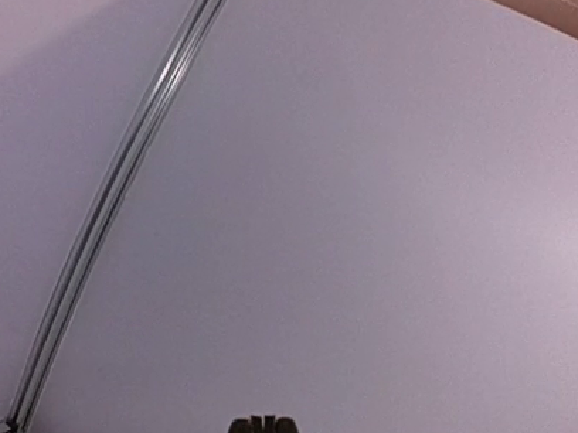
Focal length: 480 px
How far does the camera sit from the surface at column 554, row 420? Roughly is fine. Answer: Roughly 527 millimeters
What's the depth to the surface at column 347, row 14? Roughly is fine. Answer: Roughly 634 millimeters
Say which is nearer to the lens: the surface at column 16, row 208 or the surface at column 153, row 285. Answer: The surface at column 16, row 208
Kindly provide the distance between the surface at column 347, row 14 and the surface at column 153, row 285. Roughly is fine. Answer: Roughly 475 millimeters
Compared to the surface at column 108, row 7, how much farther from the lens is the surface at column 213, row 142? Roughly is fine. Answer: Roughly 155 millimeters
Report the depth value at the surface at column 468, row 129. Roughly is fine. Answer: Roughly 586 millimeters
